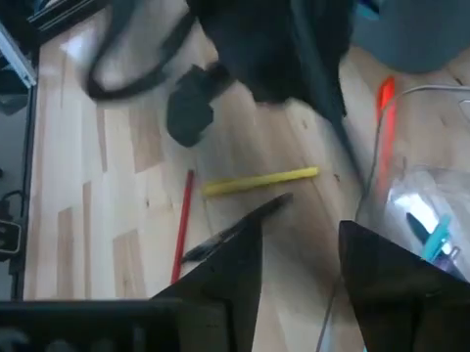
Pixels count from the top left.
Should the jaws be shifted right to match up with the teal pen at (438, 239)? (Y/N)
Y
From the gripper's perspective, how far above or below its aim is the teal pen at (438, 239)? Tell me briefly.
That's 78 millimetres down, gripper frame.
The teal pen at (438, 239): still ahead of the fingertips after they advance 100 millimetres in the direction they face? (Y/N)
Y
